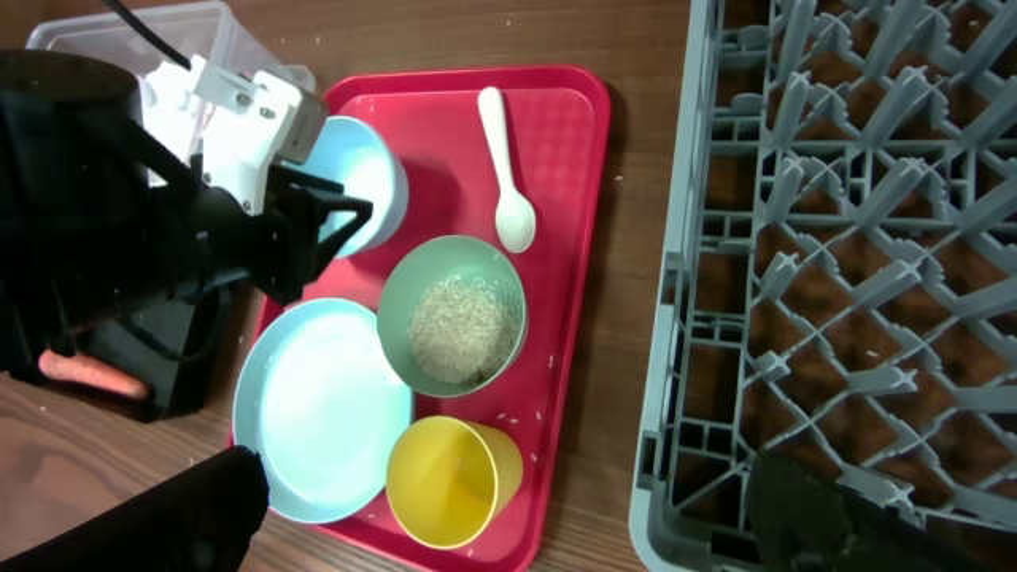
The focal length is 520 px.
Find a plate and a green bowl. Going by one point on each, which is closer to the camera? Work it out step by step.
Plate: at (323, 402), depth ≈ 44.7 cm
Green bowl: at (456, 255), depth ≈ 40.0 cm
Depths: 40.0 < 44.7
Answer: green bowl
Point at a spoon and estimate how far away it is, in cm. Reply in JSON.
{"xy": [514, 213], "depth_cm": 41.3}
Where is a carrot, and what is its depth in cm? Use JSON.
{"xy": [83, 371], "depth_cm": 52.3}
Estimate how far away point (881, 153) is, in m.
0.326
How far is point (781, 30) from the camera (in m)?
0.363
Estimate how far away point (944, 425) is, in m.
0.289
